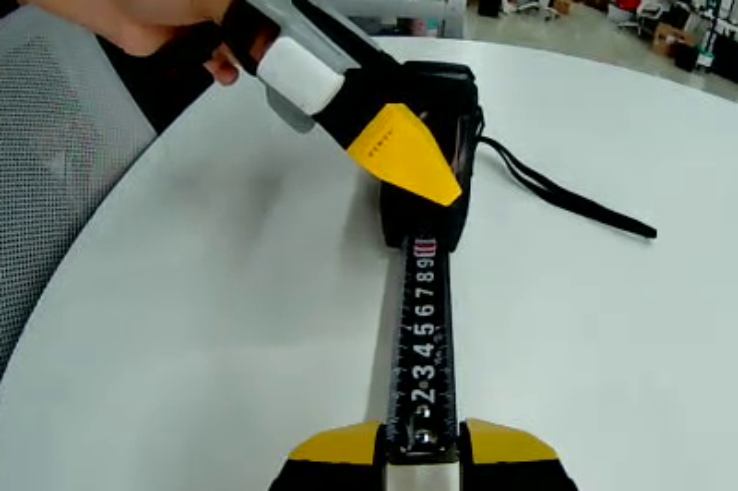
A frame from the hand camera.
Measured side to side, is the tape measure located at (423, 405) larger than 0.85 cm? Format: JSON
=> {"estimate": true}
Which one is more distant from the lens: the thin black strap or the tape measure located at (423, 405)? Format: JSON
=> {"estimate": "thin black strap"}
